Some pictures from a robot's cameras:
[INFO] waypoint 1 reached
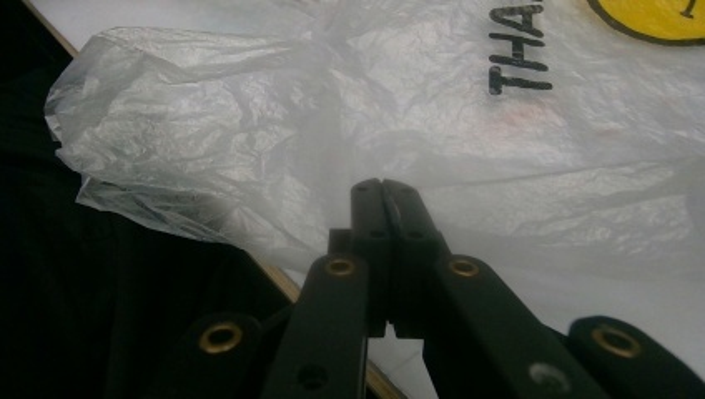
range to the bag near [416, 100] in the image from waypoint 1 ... 164 millimetres
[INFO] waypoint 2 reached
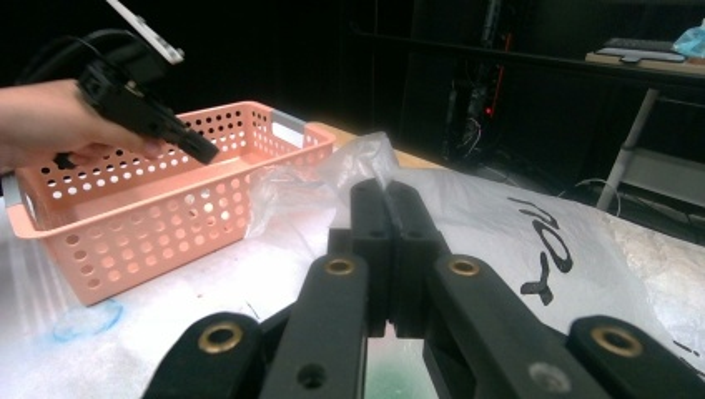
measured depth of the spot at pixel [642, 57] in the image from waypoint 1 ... 174 millimetres
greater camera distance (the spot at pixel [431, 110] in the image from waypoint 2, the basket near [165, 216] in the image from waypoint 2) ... the spot at pixel [431, 110] in the image from waypoint 2
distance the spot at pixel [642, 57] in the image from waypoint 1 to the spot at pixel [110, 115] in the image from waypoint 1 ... 246 millimetres
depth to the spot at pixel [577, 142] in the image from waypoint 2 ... 1567 millimetres
